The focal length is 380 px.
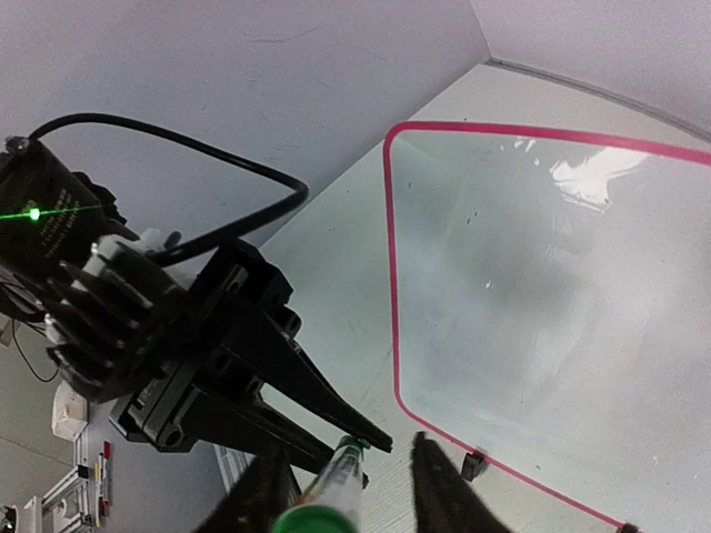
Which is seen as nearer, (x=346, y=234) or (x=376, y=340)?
(x=376, y=340)

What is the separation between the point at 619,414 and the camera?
0.192 m

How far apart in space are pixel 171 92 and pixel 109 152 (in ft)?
0.464

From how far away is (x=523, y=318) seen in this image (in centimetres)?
23.1

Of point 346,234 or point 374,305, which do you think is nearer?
point 374,305

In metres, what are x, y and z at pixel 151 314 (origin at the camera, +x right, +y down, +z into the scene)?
(-0.043, 0.010, 0.076)

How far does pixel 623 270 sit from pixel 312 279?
0.472 metres

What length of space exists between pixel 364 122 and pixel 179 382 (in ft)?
2.165

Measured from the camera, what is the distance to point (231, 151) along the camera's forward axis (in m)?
0.624

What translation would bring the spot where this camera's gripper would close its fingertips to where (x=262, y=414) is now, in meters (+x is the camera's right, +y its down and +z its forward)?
(-0.036, 0.007, 0.047)

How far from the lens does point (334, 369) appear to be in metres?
0.478

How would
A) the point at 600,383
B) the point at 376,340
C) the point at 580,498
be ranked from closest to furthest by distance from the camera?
1. the point at 600,383
2. the point at 580,498
3. the point at 376,340

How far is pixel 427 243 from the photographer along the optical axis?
273 mm

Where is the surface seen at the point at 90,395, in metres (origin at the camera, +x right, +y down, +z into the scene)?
(-0.058, 0.029, 0.069)

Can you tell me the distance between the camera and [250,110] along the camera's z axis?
1.962 feet

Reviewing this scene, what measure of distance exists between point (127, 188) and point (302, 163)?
322 millimetres

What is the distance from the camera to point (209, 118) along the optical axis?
0.574 m

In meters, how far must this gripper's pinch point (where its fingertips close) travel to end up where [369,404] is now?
0.347

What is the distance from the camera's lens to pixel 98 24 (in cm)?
40.8

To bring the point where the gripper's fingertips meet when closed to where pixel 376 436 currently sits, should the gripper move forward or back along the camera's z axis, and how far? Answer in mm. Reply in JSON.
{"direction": "forward", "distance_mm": 47}

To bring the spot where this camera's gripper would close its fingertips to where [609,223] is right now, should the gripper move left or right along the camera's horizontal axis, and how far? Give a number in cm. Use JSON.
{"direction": "right", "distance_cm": 13.5}

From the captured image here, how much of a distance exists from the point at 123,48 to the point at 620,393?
706 millimetres

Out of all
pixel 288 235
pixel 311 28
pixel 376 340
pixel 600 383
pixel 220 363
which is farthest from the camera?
pixel 288 235

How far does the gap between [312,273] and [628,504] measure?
1.692 ft

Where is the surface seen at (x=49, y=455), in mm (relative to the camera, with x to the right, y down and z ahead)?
(-1206, 762, 1089)

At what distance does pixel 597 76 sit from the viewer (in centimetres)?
50.7

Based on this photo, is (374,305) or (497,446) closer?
(497,446)
